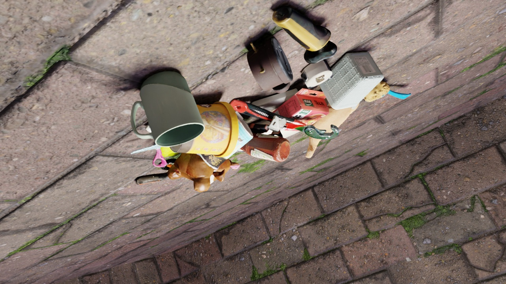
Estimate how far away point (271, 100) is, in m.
0.868
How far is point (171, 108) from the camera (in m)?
0.564
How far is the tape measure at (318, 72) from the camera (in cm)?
80.7
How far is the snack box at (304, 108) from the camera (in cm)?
89.6
